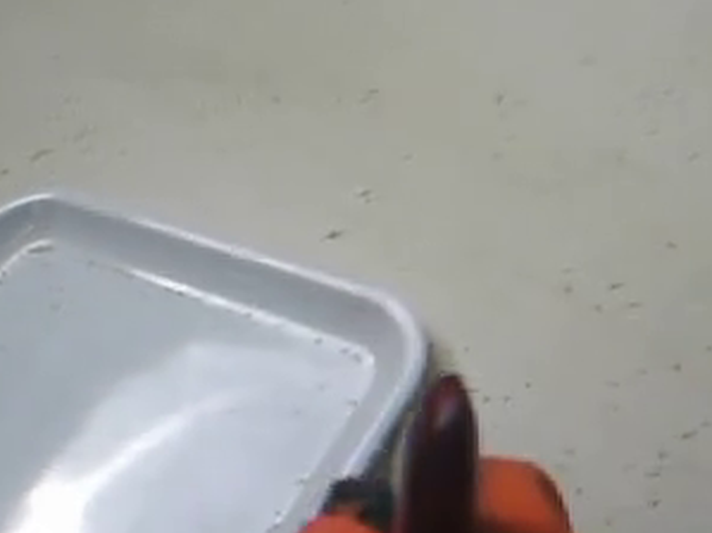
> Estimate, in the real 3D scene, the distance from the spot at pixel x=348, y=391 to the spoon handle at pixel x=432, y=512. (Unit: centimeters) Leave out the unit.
26.7
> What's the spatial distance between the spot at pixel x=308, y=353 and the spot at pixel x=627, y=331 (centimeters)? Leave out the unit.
9.9
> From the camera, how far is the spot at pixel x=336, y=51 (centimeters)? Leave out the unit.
47.3
